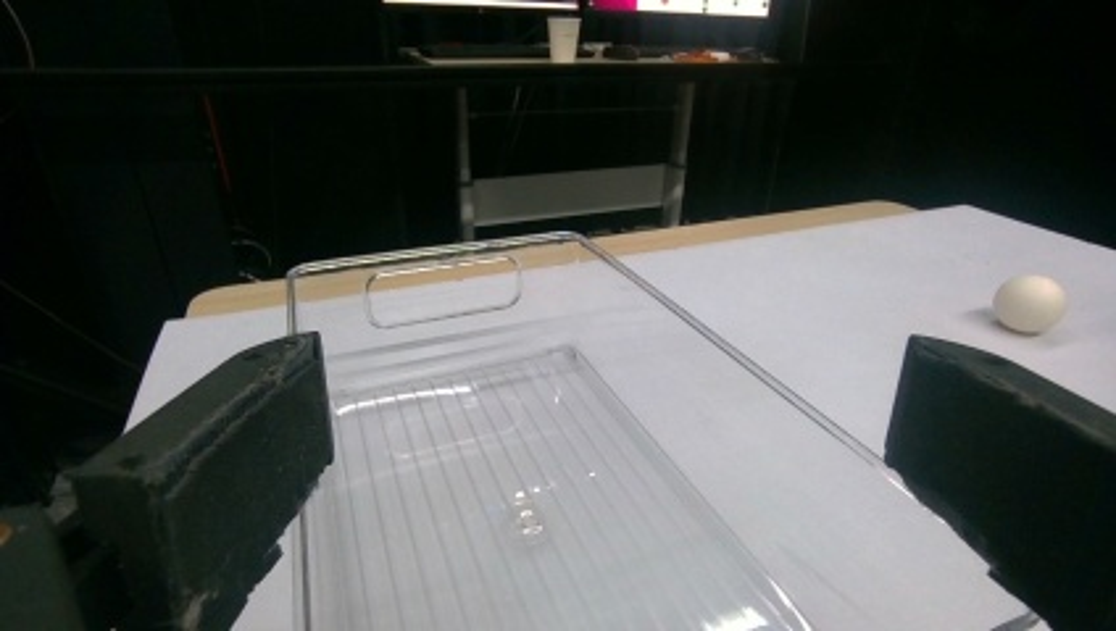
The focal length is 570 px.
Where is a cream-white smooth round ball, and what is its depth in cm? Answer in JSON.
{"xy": [1027, 303], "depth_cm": 38.4}
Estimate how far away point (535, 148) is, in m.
1.914
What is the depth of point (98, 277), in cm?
112.8
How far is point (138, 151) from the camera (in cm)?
110.7
